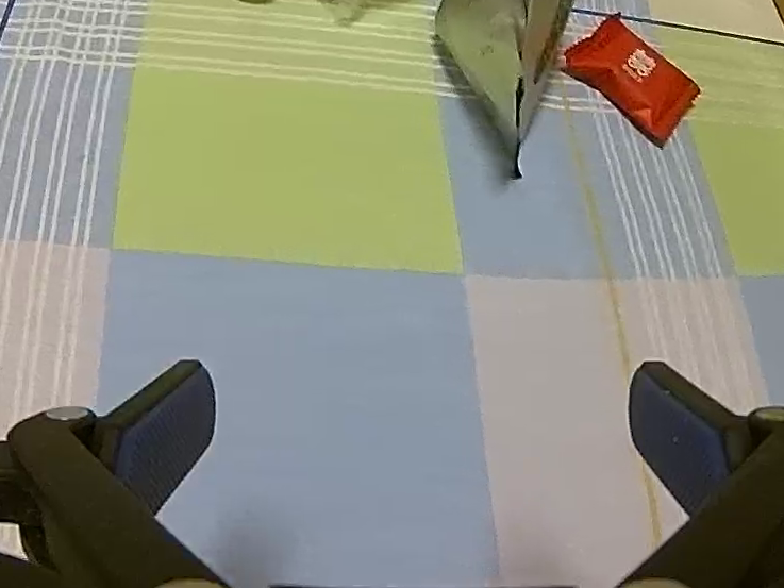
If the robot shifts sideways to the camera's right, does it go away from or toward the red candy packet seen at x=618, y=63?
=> toward
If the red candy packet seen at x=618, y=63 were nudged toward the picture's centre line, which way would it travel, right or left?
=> left
